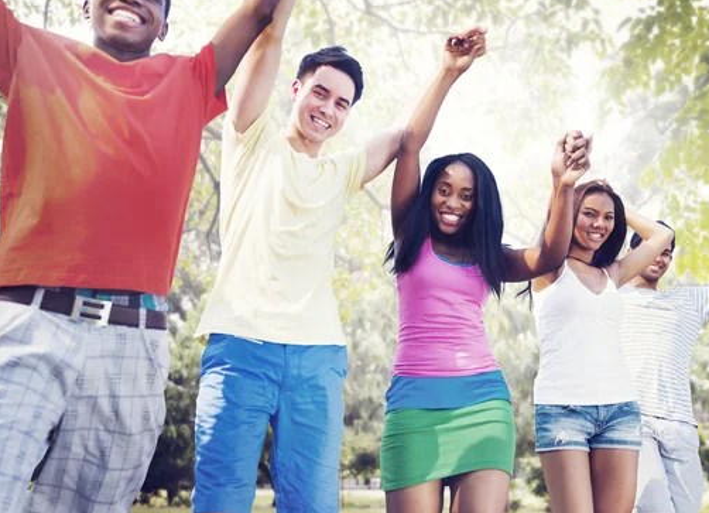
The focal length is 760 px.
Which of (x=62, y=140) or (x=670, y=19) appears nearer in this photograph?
(x=62, y=140)

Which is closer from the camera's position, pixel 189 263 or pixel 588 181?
pixel 588 181

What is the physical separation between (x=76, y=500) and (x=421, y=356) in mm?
1000

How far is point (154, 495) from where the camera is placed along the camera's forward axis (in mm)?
5444

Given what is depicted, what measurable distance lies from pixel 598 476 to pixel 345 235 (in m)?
3.00

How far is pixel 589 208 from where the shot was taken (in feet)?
8.39

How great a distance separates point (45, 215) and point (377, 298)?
3.74 meters

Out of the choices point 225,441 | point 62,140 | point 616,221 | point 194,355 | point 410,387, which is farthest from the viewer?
point 194,355

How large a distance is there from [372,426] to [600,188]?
3.73m

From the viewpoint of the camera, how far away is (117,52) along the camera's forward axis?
5.34 feet

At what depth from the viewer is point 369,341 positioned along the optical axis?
5352 millimetres

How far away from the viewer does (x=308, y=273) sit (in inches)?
75.3

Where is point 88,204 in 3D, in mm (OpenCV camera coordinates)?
(-496, -97, 1408)

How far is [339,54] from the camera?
2204 mm

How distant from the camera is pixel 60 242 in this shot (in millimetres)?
1374

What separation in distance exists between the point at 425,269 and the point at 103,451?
105cm

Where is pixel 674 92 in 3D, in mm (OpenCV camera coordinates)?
(2345, -1201, 5546)

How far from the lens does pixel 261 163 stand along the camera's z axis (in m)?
1.99

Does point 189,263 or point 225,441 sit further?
point 189,263

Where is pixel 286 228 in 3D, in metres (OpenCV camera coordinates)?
(-0.17, -0.07, 1.91)

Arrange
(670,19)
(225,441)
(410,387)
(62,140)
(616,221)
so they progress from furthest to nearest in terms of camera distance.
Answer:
(670,19) → (616,221) → (410,387) → (225,441) → (62,140)

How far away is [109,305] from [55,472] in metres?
0.32

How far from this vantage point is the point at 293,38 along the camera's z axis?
5.28m
